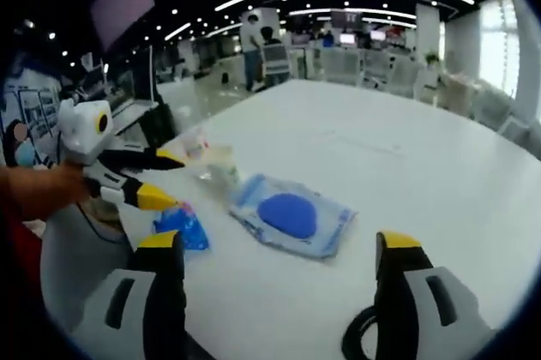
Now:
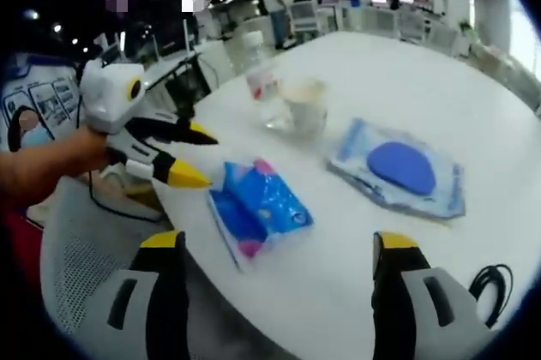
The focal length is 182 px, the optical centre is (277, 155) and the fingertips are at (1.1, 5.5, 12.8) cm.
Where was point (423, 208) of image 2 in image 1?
[295, 248]
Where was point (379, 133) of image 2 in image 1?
[274, 186]
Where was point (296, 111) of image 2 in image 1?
[211, 169]
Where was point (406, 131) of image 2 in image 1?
[302, 183]
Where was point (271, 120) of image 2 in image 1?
[202, 172]
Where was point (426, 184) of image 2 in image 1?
[305, 230]
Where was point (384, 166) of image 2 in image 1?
[270, 213]
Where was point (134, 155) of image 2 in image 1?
[106, 182]
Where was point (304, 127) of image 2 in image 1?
[219, 180]
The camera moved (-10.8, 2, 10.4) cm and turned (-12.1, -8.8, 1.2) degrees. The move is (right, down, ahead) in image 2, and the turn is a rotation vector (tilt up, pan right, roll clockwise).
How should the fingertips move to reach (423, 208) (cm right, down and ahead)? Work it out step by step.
In image 1: (295, 248)
Lens distortion: too large to triangulate
Estimated depth ≈ 16.4 cm
Right of the camera ≈ 17.9 cm
Down from the camera ≈ 6.6 cm
From the fingertips = (right, down, depth) − fingertips = (17.9, 6.6, 16.4) − (1.1, 5.5, 12.8) = (16.8, 1.1, 3.6) cm
Between the fingers? no
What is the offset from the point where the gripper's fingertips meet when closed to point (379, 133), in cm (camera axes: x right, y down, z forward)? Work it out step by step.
In image 1: (274, 186)
Lens distortion: too large to triangulate
Estimated depth ≈ 25.5 cm
Right of the camera ≈ 16.1 cm
Down from the camera ≈ -3.5 cm
From the fingertips = (right, down, depth) − fingertips = (16.1, -3.5, 25.5) − (1.1, 5.5, 12.8) = (15.0, -9.0, 12.7) cm
Between the fingers? no
